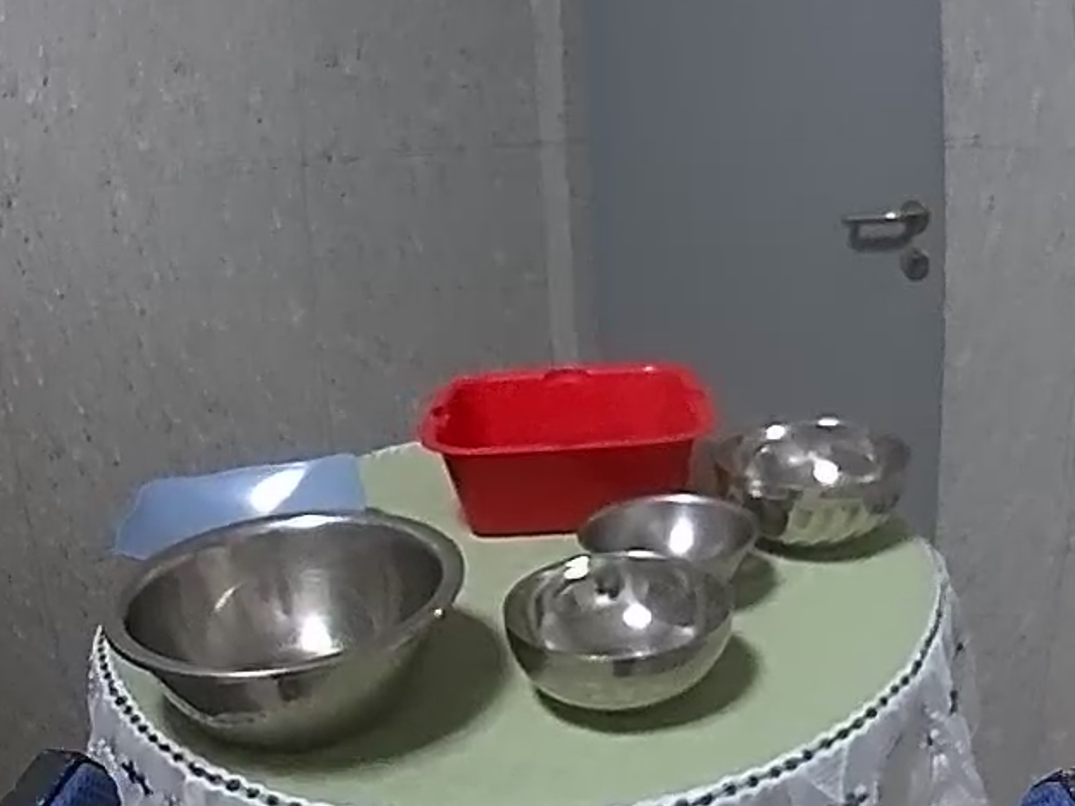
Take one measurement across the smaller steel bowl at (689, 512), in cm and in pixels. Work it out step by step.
True span ≈ 10.8 cm
Opposite edges: (597, 512), (754, 545)
Apparent span = √((754 - 597)² + (545 - 512)²) = 160 px
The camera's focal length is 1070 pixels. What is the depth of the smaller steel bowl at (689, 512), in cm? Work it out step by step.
Distance from the camera = focal length × true span / apparent span = 1070 × 10.8 / 160 = 72.2 cm
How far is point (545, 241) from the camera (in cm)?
222.6
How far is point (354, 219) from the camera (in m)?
1.912
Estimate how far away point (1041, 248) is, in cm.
143.7
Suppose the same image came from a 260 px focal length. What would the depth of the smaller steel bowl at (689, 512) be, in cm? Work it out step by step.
Distance from the camera = focal length × true span / apparent span = 260 × 10.8 / 160 = 17.6 cm
